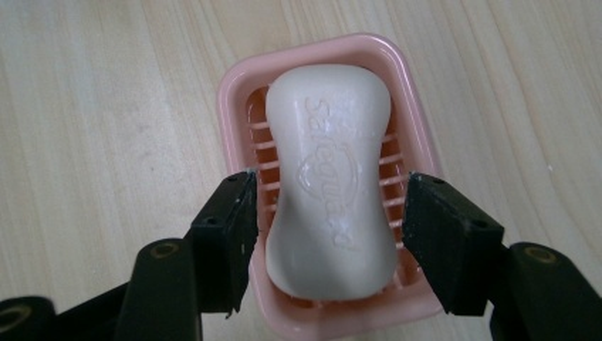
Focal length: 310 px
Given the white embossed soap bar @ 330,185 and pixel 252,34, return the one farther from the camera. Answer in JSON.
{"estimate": "pixel 252,34"}

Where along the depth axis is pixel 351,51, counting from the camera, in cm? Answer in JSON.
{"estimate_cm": 13.0}

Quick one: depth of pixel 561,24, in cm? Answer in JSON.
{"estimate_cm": 16.3}

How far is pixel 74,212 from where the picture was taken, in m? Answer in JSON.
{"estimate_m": 0.159}

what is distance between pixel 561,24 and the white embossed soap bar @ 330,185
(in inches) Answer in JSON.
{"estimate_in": 6.4}

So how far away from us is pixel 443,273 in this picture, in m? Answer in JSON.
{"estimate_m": 0.076}

